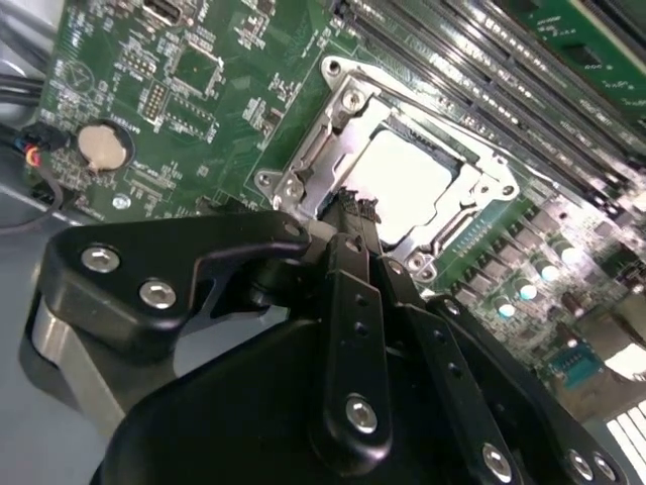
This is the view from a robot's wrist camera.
The estimated depth of the spot at (x=502, y=101) from the camera is 0.159 m.
The estimated distance from the spot at (x=419, y=23) to the spot at (x=36, y=94) is 0.164 m.
The cpu cover located at (x=334, y=126) and the spot at (x=507, y=149) are 0.074 m apart.
From the lens, the spot at (x=342, y=250) is about 0.116 m away.
The cpu cover located at (x=334, y=126) appears at a camera distance of 0.163 m.
The distance from the camera to the spot at (x=507, y=149) minus the distance to the spot at (x=419, y=23) comes out to 0.024 m.
